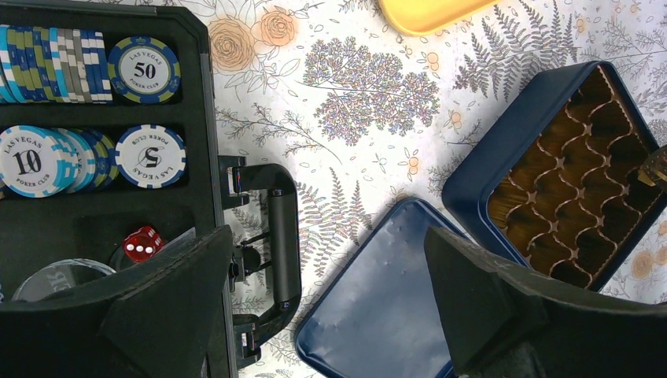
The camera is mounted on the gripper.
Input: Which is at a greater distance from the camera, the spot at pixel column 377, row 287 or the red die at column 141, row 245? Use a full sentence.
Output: Comparing the red die at column 141, row 245 and the spot at pixel column 377, row 287, the more distant object is the spot at pixel column 377, row 287.
